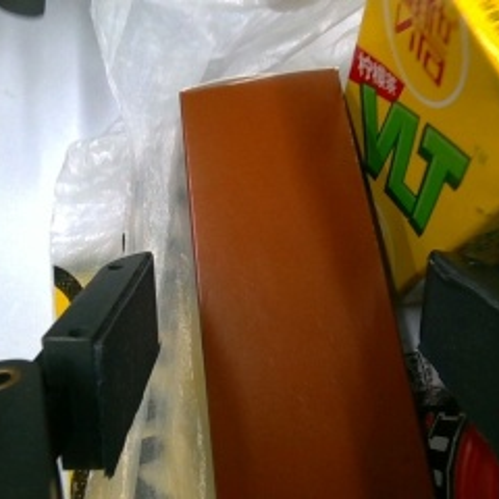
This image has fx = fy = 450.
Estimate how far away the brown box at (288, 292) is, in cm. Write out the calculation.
Physical size ~ 4.6 cm
Edge pixels: (197, 301), (388, 283)
Size in pixels = sqrt((388 - 197)**2 + (301 - 283)**2) = 192 px
Depth = focal length * physical size / size in pixels = 450 * 4.6 / 192 = 10.8 cm
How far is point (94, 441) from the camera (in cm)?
6.7
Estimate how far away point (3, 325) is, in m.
0.170
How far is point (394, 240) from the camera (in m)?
0.134
